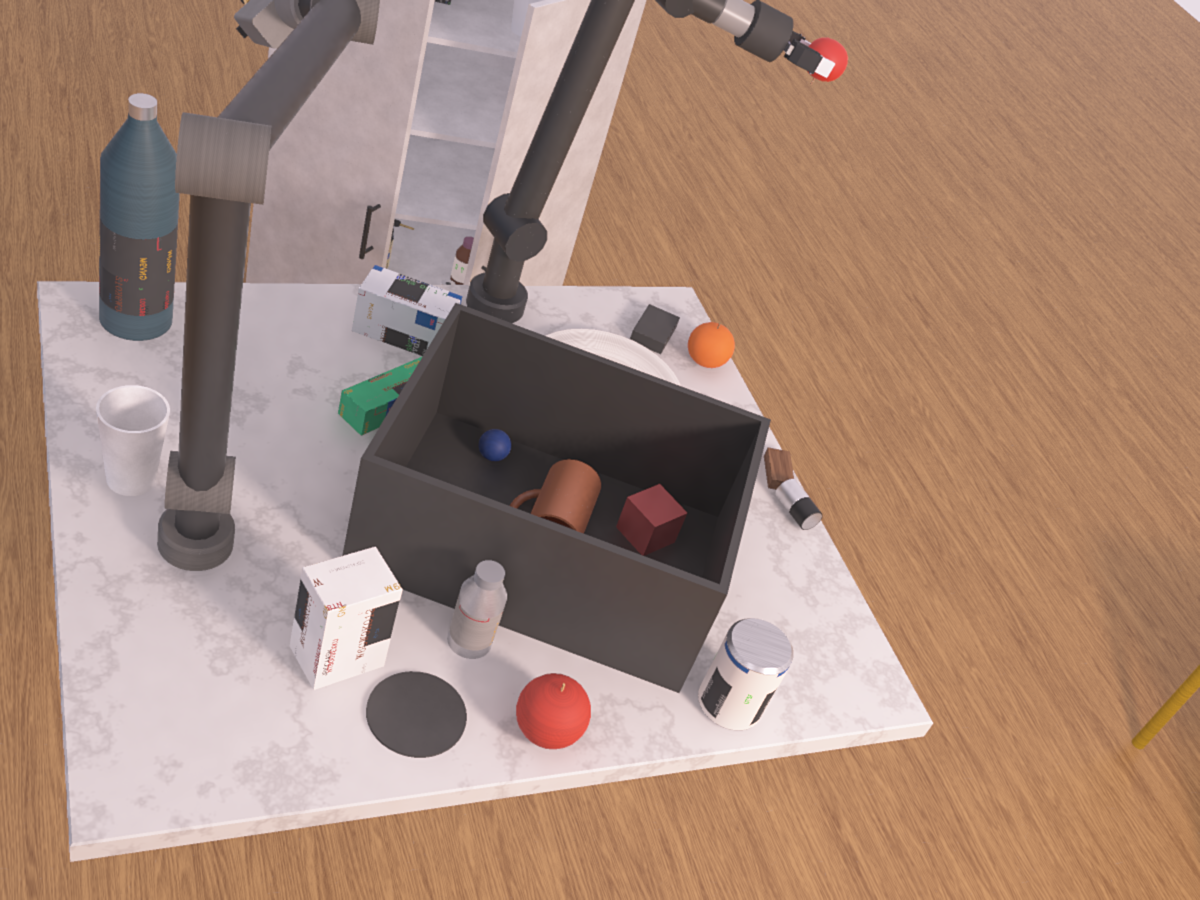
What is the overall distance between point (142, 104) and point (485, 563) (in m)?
0.64

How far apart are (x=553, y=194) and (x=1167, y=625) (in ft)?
5.67

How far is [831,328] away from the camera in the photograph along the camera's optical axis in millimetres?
3654

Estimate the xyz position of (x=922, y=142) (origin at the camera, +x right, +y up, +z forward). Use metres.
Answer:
(1.097, 1.046, 4.606)

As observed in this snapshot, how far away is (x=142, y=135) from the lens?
1.51 meters

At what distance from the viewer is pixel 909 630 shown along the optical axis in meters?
2.90

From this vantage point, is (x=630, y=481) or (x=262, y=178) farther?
(x=630, y=481)

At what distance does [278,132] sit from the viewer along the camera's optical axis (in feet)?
3.60

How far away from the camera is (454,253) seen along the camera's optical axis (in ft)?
10.16

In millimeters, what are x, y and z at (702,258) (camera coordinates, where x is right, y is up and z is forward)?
(283, 529, 3740)

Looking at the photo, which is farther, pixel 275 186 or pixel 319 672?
pixel 275 186

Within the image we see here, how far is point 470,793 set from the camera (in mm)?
1346

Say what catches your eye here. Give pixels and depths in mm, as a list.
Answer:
- ball (494, 445): 1650 mm
- box (401, 310): 1750 mm

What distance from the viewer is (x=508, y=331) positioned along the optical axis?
5.273 ft

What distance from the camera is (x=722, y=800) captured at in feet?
8.08

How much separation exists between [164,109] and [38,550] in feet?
5.14

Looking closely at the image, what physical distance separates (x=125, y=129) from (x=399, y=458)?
1.558ft

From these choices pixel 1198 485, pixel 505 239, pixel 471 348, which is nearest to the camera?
pixel 471 348
